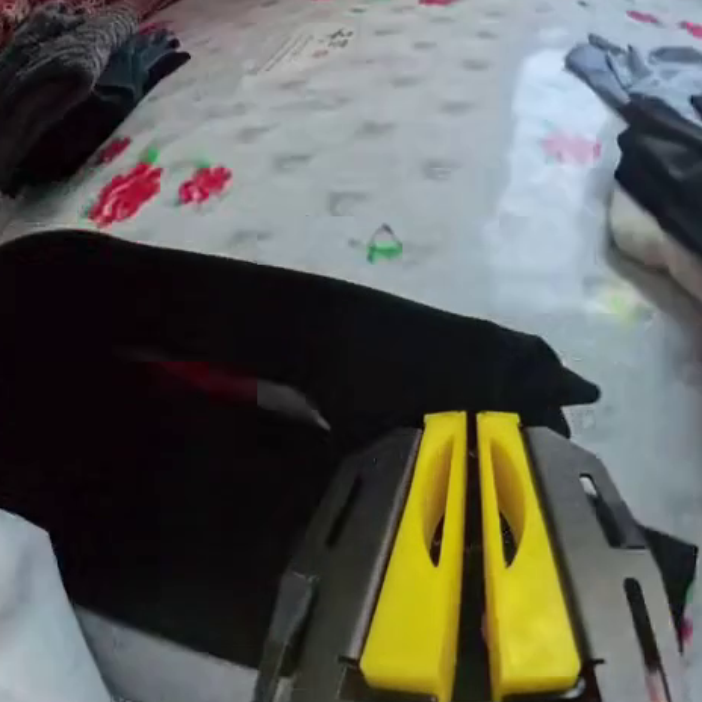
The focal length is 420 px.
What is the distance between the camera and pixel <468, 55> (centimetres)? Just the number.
67.4
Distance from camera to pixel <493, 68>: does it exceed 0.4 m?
Yes
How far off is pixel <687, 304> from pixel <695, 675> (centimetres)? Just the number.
38.2
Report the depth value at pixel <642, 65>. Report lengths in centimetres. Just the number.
52.9
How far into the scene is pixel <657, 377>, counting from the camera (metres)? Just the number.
0.341
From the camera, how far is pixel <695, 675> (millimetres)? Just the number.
206
